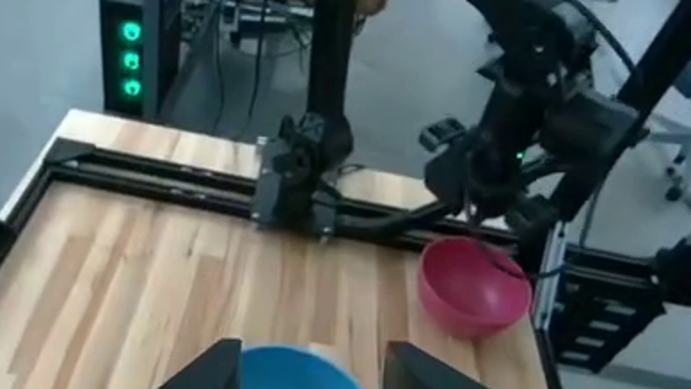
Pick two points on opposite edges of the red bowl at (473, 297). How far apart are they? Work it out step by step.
Physical span ≈ 15.3 cm
Opposite edges: (418, 288), (530, 288)
Span in the image = 530 − 418 = 112 px
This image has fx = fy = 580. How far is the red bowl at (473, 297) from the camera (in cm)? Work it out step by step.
Depth = focal length × physical span / span in the image = 580 × 15.3 / 112 = 79.2 cm
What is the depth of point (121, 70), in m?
2.451
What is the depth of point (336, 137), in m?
0.831
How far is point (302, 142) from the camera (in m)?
0.824
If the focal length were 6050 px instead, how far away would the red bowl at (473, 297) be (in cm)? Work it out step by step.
Depth = focal length × physical span / span in the image = 6050 × 15.3 / 112 = 826.5 cm
